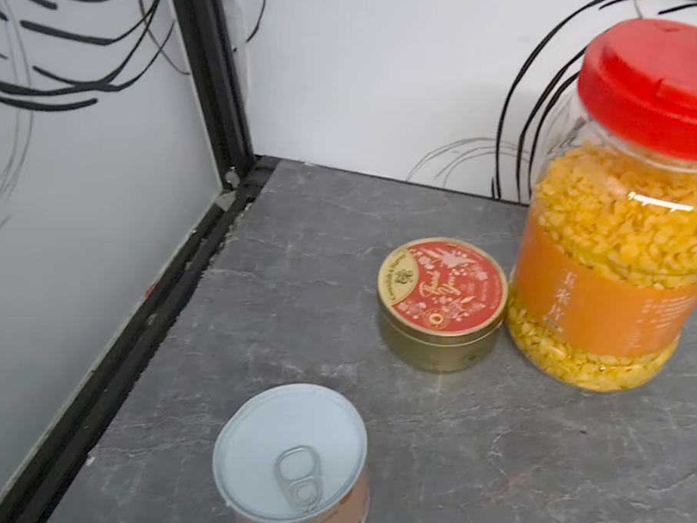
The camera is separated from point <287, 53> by 55.9 centimetres.
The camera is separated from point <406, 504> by 30.2 centimetres.
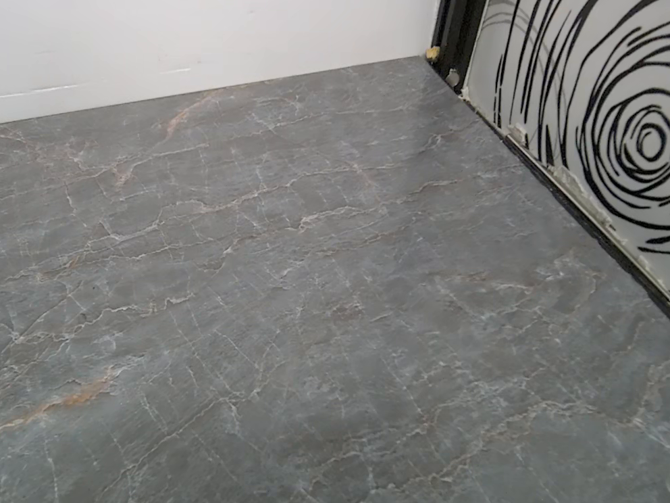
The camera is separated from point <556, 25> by 38.5 centimetres.
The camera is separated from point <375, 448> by 19.0 centimetres.
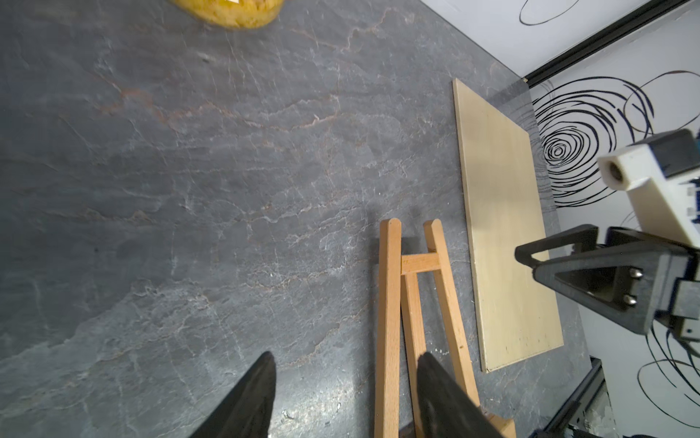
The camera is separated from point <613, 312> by 20.1 centimetres.
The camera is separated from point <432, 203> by 34.8 centimetres.
